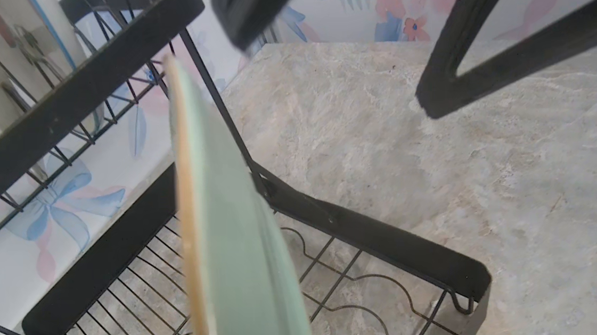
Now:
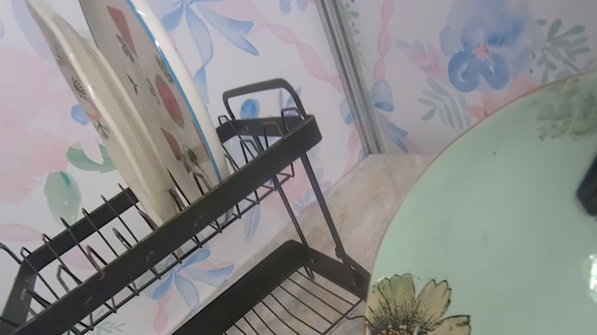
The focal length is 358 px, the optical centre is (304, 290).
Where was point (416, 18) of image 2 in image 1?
out of view
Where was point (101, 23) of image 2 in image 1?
out of view
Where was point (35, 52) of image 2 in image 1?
out of view
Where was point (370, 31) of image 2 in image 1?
out of view
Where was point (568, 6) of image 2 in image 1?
out of view
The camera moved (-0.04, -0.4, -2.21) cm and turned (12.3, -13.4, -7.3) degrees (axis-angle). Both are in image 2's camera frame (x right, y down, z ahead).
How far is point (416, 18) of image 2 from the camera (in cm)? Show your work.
Same point in image 1: out of view, so can't triangulate
Depth by eye ≈ 59.7 cm
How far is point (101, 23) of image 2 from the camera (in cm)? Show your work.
Same point in image 1: out of view, so can't triangulate
Depth by eye ≈ 30.7 cm
